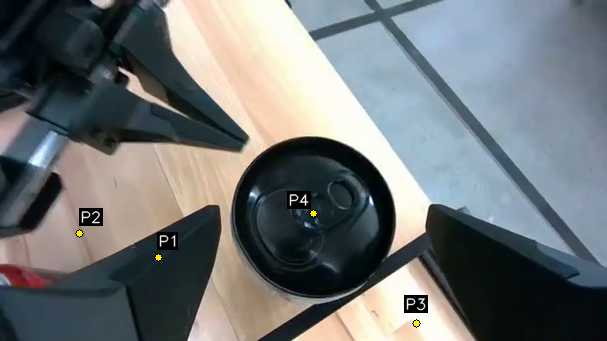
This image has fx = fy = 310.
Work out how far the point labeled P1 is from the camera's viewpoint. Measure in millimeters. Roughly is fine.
Approximately 69 millimeters.
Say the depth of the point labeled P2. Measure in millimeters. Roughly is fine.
About 368 millimeters.
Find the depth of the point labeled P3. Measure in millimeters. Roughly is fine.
It's roughly 373 millimeters from the lens.
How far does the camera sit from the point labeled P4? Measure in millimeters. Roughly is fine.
Roughly 138 millimeters from the viewpoint.
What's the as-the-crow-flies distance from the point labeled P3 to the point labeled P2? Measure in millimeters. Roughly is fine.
Around 423 millimeters, point to point.
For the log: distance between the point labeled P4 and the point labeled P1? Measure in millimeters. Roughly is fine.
I'd say 79 millimeters.
